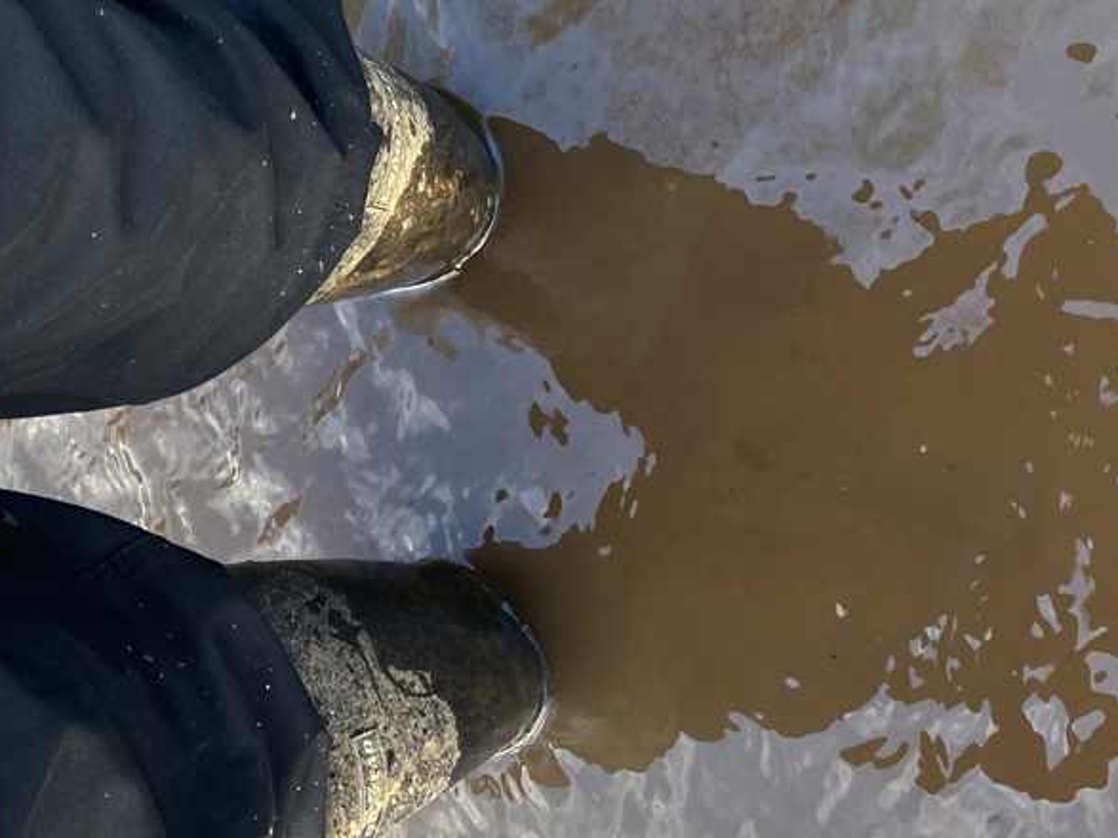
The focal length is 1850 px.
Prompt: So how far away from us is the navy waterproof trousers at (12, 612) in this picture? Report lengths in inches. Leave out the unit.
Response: 27.9

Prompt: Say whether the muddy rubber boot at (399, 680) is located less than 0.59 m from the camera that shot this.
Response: no

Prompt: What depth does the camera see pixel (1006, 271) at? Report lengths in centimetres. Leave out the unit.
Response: 98.2

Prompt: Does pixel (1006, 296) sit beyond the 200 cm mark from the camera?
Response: no

